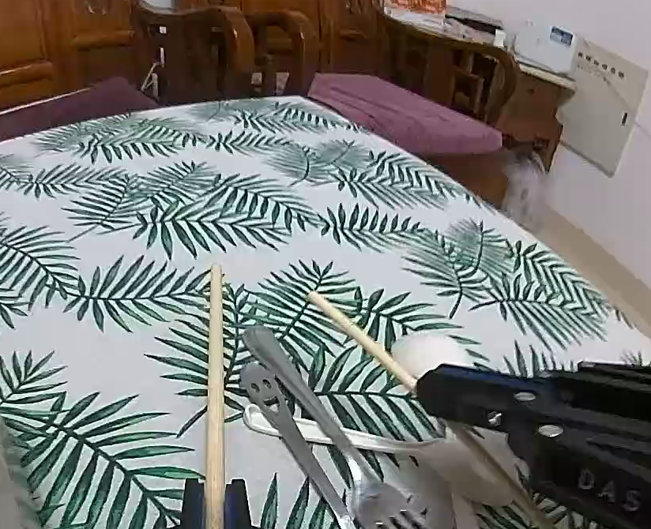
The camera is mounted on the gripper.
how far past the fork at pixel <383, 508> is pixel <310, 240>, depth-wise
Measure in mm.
182 millimeters.

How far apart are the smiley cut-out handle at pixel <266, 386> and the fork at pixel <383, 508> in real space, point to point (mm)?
91 millimeters.

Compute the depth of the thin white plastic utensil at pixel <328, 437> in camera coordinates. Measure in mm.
237 millimeters.

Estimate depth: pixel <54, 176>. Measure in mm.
432 millimeters.

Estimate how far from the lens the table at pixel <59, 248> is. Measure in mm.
334 millimeters.

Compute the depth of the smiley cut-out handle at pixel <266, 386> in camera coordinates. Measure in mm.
256 millimeters.

